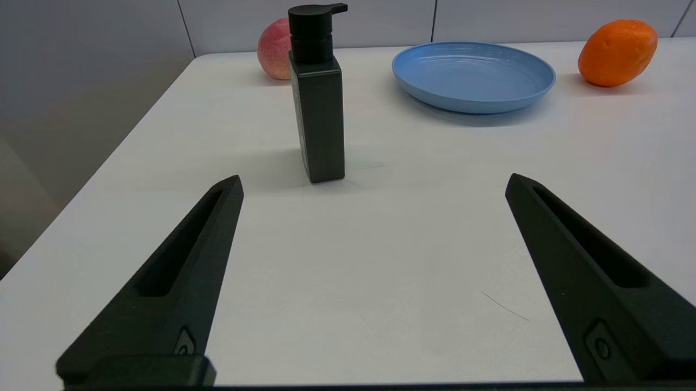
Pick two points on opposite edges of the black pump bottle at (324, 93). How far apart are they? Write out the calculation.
Physical span ≈ 3.7 cm
Opposite edges: (293, 93), (342, 93)
Span in the image = 342 - 293 = 49 px
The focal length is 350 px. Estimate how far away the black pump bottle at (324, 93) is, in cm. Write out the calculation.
Distance = focal length * physical span / span in the image = 350 * 3.7 / 49 = 26.4 cm
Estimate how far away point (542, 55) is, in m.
0.548
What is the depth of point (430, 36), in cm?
58.2
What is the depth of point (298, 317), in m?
0.218
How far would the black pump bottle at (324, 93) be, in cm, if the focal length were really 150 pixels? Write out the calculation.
Distance = focal length * physical span / span in the image = 150 * 3.7 / 49 = 11.3 cm
